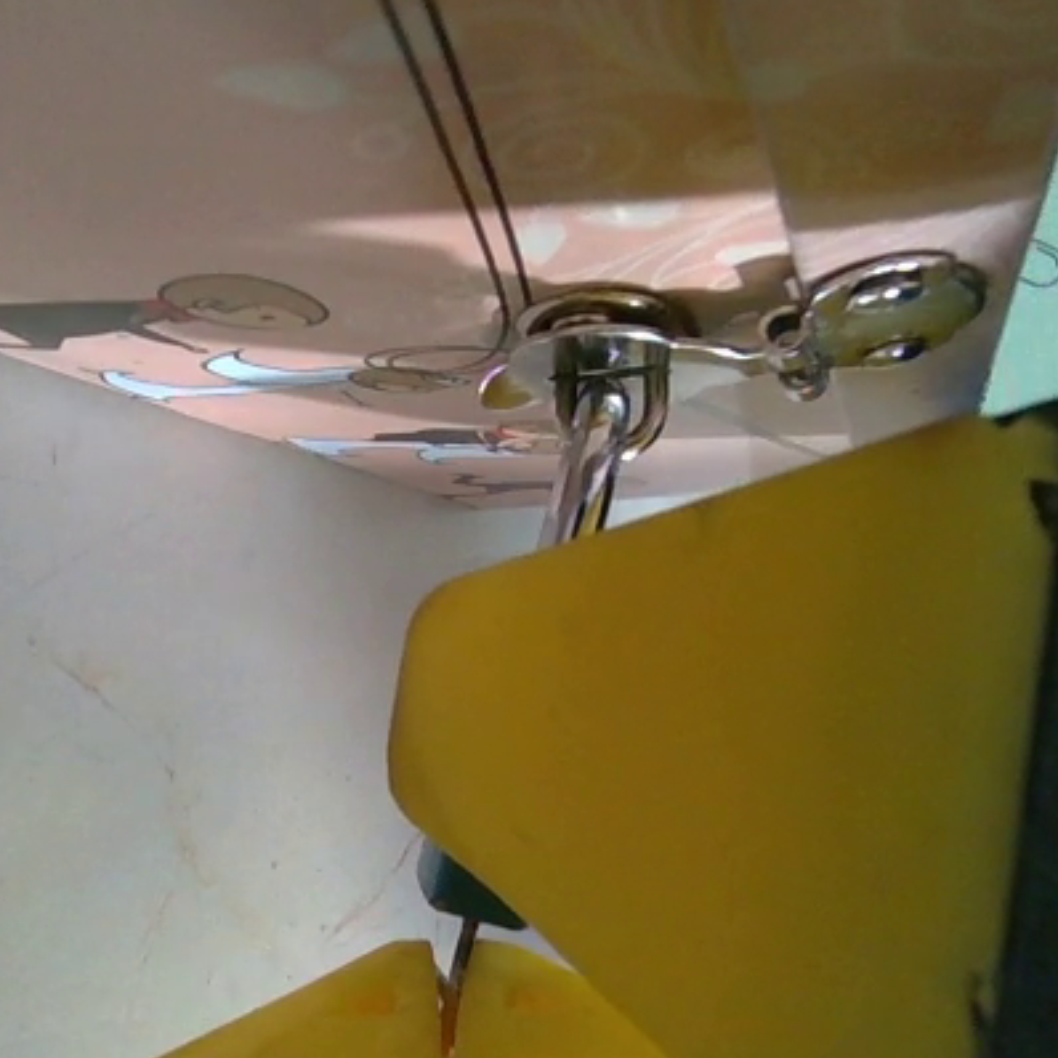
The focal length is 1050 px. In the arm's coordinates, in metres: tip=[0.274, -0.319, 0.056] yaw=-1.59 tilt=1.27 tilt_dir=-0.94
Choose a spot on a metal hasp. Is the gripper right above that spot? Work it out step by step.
Metal hasp: at (889, 309)
Where the gripper would land: (101, 966)
Gap right in the picture ~ -0.005 m (measured in the arm's xy plane; from this camera angle, the point appears right of the landing spot)
Gap up in the picture ~ 0.055 m
Picture right, in the arm's axes = (cos(yaw), sin(yaw)) = (cos(-1.59), sin(-1.59)) = (-0.019, -1.000)
Picture up, in the arm's axes = (-sin(yaw), cos(yaw)) = (1.000, -0.019)
Move = gap right * picture right + gap up * picture up = -0.005 * (-0.019, -1.000) + 0.055 * (1.000, -0.019) = (0.055, 0.004) m
Goal = tip + move = (0.274, -0.319) + (0.055, 0.004) = (0.329, -0.315) m
Distance to move = sqrt(0.055**2 + 0.004**2) = 0.055 m
Lined up (within 0.02 m)? 0.055 >= 0.02, so no
